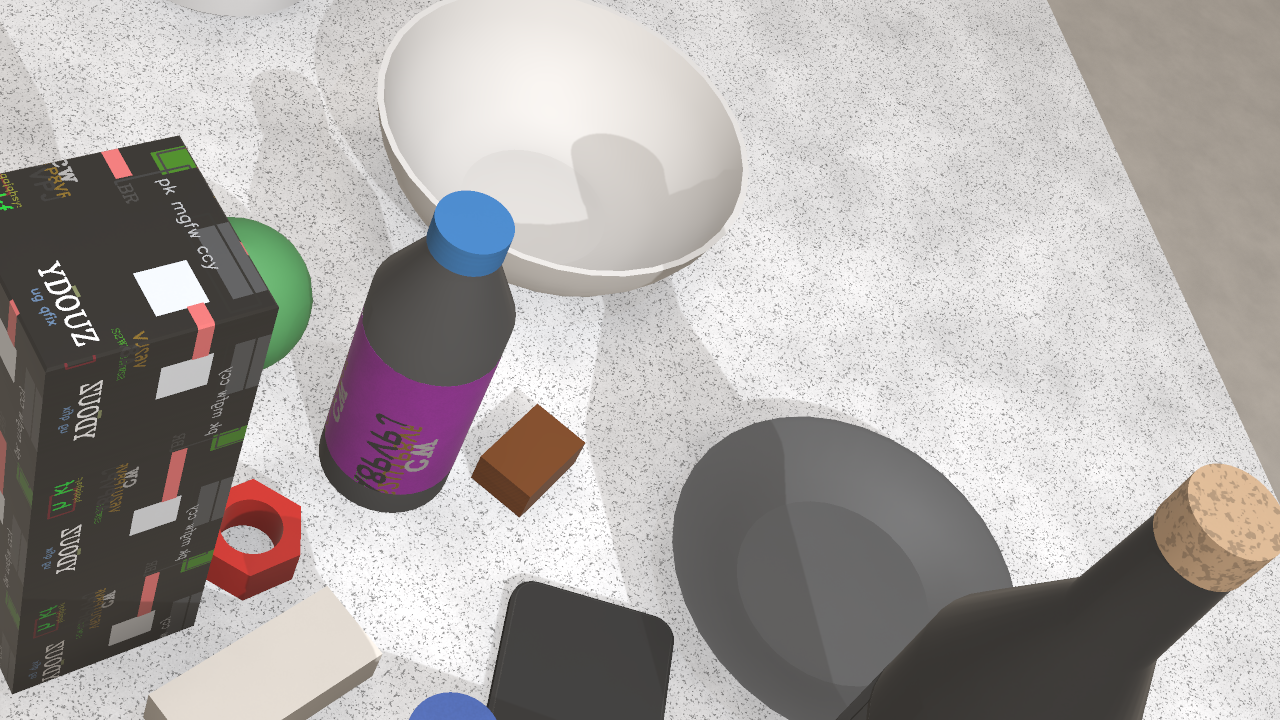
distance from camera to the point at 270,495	691 millimeters
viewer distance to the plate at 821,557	783 millimeters
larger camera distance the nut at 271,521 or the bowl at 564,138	the bowl
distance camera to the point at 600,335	824 millimeters
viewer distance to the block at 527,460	746 millimeters
